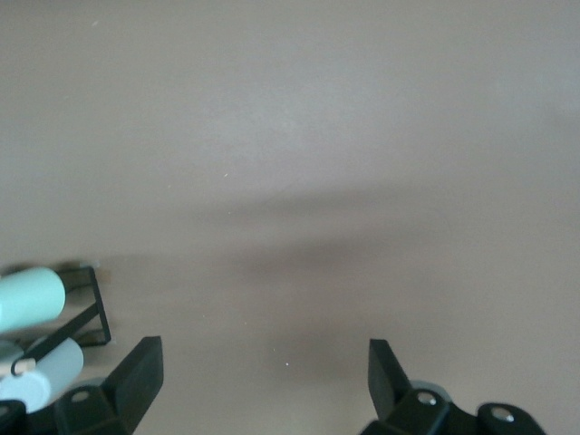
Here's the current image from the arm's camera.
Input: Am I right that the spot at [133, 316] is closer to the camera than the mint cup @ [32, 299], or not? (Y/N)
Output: N
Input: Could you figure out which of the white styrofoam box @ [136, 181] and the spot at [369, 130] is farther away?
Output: Not in the image
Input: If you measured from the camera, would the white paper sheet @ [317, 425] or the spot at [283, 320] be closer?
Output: White paper sheet not visible
